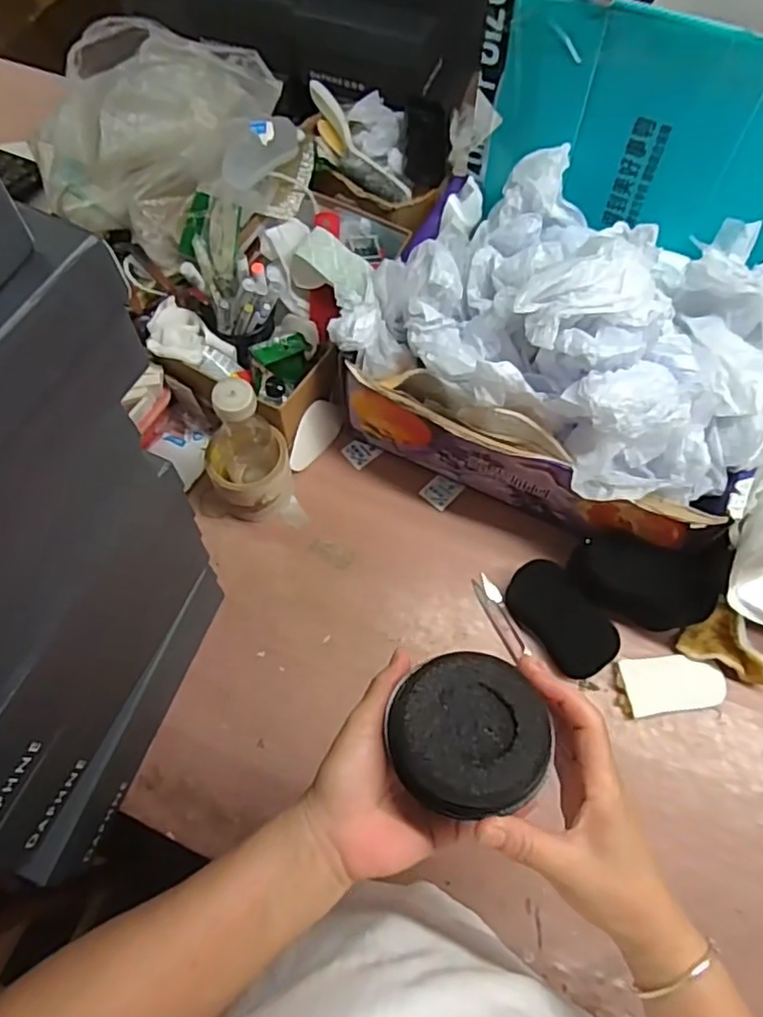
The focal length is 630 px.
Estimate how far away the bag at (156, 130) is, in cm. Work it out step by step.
Edge pixels: (200, 41), (97, 235)
Physical span ≈ 26.4 cm
Apparent span = √((200 - 97)² + (235 - 41)²) = 220 px
Depth = focal length × physical span / apparent span = 630 × 26.4 / 220 = 75.6 cm
